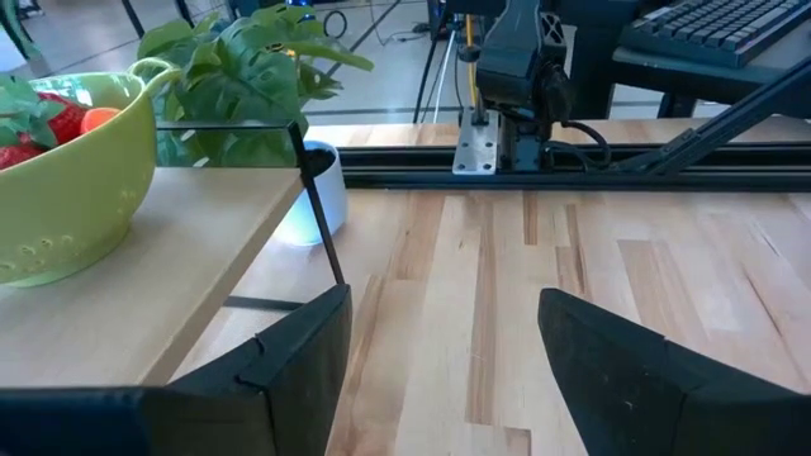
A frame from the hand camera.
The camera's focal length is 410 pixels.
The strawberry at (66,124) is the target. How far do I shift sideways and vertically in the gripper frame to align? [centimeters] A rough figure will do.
It's 18 cm to the left and 4 cm up.
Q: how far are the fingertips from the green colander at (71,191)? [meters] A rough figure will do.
roughly 0.16 m
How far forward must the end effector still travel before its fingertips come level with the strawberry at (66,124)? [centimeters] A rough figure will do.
11 cm ahead.
